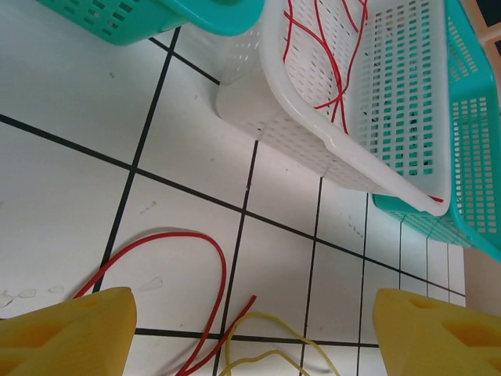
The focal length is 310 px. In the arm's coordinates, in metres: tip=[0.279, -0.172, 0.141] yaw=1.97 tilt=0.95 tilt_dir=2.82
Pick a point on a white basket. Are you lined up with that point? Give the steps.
White basket: pixel (394, 153)
Going straight down, the gripper lands at: (106, 276)
Offset right in the picture ~ 0.277 m
Offset up in the picture ~ 0.125 m
Picture right, in the arm's axes = (cos(yaw), sin(yaw)) = (cos(1.97), sin(1.97)) = (-0.389, 0.921)
Picture up, in the arm's axes = (-sin(yaw), cos(yaw)) = (-0.921, -0.389)
Move = offset right * picture right + offset up * picture up = 0.277 * (-0.389, 0.921) + 0.125 * (-0.921, -0.389) = (-0.223, 0.206) m
New position = tip + move = (0.279, -0.172) + (-0.223, 0.206) = (0.056, 0.034) m
Length of the move = sqrt((-0.223)**2 + 0.206**2) = 0.304 m
Lined up (within 0.02 m)? 0.304 >= 0.02, so no
